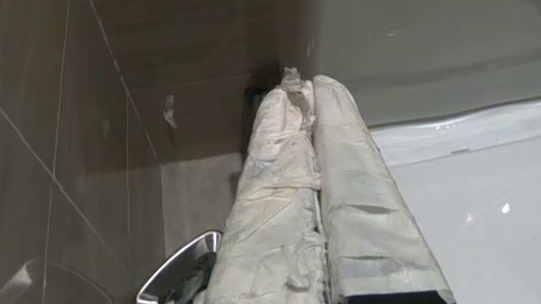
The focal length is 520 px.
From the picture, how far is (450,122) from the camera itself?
673 millimetres

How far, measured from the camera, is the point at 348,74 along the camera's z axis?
1.896ft

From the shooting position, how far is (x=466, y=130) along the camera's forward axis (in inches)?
26.48

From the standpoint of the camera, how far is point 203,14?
0.862m

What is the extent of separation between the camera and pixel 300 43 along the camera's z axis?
0.555 m

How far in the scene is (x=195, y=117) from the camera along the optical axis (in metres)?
1.086

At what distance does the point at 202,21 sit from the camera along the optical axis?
87.5cm

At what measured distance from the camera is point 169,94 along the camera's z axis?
1.019 meters

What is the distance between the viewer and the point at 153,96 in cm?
101.8
